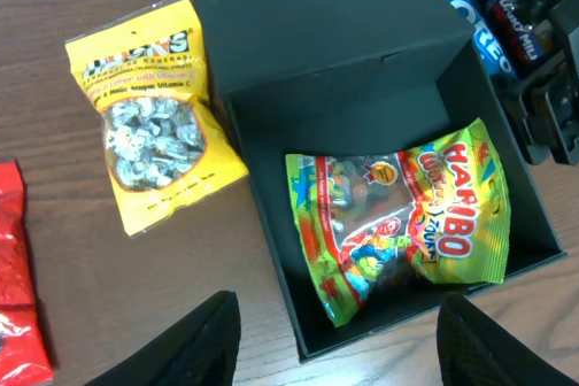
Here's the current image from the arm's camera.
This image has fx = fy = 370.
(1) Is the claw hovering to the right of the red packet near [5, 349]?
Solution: yes
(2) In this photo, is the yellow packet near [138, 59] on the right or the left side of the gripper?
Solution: left
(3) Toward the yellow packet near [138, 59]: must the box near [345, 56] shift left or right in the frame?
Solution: left
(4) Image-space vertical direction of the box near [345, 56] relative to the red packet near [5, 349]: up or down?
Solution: up
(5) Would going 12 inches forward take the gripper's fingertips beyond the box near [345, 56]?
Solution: yes
